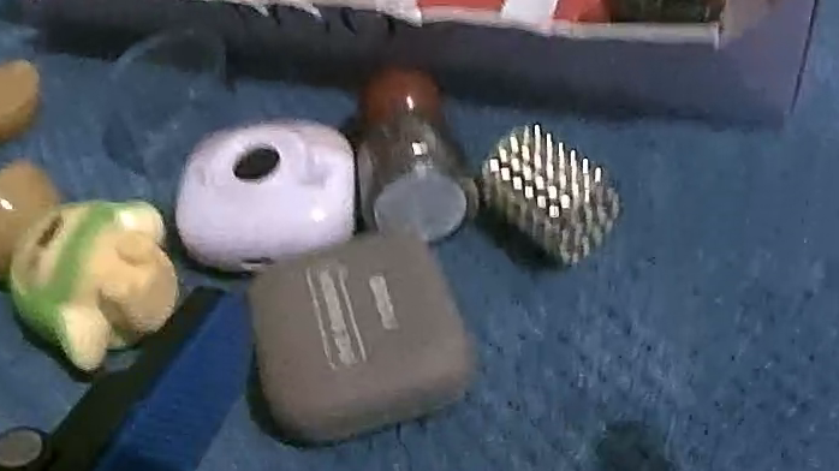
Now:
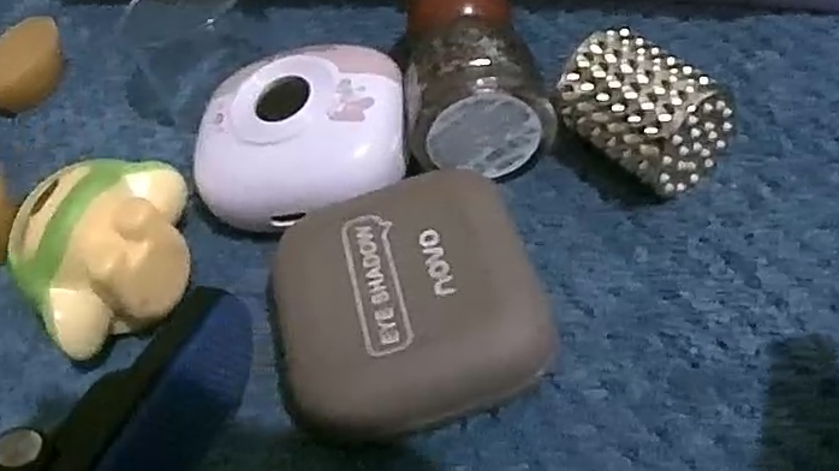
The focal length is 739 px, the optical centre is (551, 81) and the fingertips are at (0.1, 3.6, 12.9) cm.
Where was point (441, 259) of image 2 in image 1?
[387, 300]
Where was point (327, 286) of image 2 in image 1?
[295, 315]
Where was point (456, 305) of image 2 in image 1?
[399, 336]
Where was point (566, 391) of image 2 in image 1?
[480, 408]
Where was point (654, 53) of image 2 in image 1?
[560, 148]
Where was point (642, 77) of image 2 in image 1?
[549, 168]
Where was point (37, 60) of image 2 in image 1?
[22, 102]
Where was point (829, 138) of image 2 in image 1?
[698, 224]
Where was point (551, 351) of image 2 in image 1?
[470, 377]
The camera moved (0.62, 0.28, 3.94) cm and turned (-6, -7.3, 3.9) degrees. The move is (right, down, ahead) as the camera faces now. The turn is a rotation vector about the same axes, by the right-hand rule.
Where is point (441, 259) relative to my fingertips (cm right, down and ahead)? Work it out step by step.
In image 1: (387, 300)
Lens distortion: too large to triangulate
Estimated depth: about 12.6 cm
Right of the camera = (x - centre x) * depth / focal length = (441 - 551) * 12.6 / 739 = -1.9 cm
Down from the camera = (y - centre y) * depth / focal length = (259 - 81) * 12.6 / 739 = 3.0 cm
From the fingertips = (right, down, depth) - fingertips = (-1.9, 3.0, 12.6) - (0.1, 3.6, 12.9) = (-2.0, -0.6, -0.3) cm
If I closed now, would that point be between the fingertips? maybe
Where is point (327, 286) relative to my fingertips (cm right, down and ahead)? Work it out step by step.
In image 1: (295, 315)
Lens distortion: too large to triangulate
Estimated depth: about 12.4 cm
Right of the camera: about -4.0 cm
Down from the camera: about 3.7 cm
From the fingertips = (right, down, depth) - fingertips = (-4.0, 3.7, 12.4) - (0.1, 3.6, 12.9) = (-4.1, 0.1, -0.5) cm
If I closed now, would that point be between the fingertips? maybe
